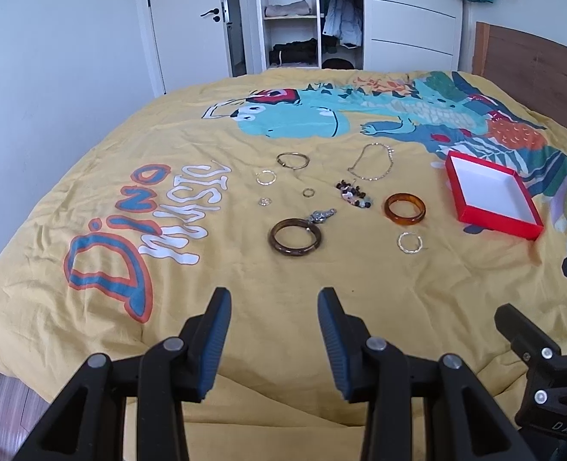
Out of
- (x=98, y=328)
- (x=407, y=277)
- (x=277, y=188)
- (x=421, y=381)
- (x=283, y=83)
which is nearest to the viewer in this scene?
(x=421, y=381)

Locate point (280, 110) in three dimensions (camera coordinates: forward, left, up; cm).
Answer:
(78.0, 0.6, 38.1)

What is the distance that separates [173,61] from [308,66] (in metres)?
1.221

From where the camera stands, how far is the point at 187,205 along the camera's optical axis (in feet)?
1.467

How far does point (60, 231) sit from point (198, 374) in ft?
1.850

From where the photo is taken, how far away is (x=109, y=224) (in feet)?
1.358

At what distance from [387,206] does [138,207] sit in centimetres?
45.5

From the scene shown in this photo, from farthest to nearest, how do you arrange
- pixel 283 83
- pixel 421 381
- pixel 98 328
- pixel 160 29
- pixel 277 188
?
pixel 160 29 → pixel 283 83 → pixel 277 188 → pixel 98 328 → pixel 421 381

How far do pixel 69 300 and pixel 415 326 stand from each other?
0.487 m

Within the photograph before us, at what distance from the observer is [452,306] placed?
0.286 metres

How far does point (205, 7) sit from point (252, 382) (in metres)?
2.186

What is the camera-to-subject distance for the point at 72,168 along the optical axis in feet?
2.119

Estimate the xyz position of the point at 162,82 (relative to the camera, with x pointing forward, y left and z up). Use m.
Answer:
(2.019, 1.137, 1.395)

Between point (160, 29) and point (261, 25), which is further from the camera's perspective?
point (160, 29)

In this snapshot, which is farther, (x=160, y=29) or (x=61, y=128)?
(x=160, y=29)

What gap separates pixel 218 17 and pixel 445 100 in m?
1.605

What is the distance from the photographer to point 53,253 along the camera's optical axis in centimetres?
36.8

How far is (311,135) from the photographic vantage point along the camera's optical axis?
0.632 metres

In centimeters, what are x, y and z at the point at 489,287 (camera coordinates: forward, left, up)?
(29.3, -30.3, -8.4)

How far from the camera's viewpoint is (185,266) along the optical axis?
0.346 m

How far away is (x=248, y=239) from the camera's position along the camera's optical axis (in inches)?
15.19

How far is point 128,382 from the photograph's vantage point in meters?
0.061

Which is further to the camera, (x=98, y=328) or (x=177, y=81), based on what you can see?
(x=177, y=81)
